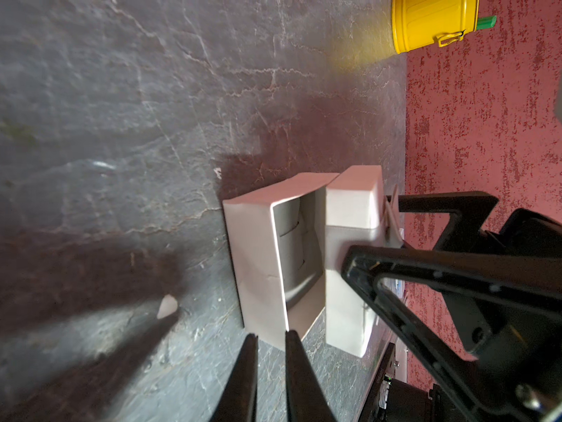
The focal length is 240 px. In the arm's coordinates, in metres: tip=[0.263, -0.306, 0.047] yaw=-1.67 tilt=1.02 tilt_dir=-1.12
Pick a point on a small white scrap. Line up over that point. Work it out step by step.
Small white scrap: at (166, 306)
Where the gripper would land: (213, 319)
Error right in the image ≈ -0.024 m
Error up in the image ≈ 0.014 m
Image right, in the arm's axes = (cos(yaw), sin(yaw)) = (cos(-1.67), sin(-1.67)) = (-0.099, -0.995)
Image up, in the arm's axes = (-sin(yaw), cos(yaw)) = (0.995, -0.099)
Move = error right * image right + error up * image up = -0.024 * (-0.099, -0.995) + 0.014 * (0.995, -0.099) = (0.016, 0.022) m
New position = tip + move = (0.263, -0.306) + (0.016, 0.022) = (0.279, -0.284) m
Distance to move = sqrt(0.016^2 + 0.022^2) = 0.027 m
Already lined up (within 0.02 m)? 0.027 >= 0.02, so no
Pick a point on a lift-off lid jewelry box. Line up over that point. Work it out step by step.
Lift-off lid jewelry box: at (259, 263)
Where the gripper would land: (213, 319)
Error right in the image ≈ 0.009 m
Error up in the image ≈ 0.027 m
Image right, in the arm's axes = (cos(yaw), sin(yaw)) = (cos(-1.67), sin(-1.67)) = (-0.099, -0.995)
Image up, in the arm's axes = (-sin(yaw), cos(yaw)) = (0.995, -0.099)
Move = error right * image right + error up * image up = 0.009 * (-0.099, -0.995) + 0.027 * (0.995, -0.099) = (0.026, -0.012) m
New position = tip + move = (0.263, -0.306) + (0.026, -0.012) = (0.289, -0.318) m
Distance to move = sqrt(0.026^2 + (-0.012)^2) = 0.029 m
Already lined up (within 0.02 m)? 0.029 >= 0.02, so no
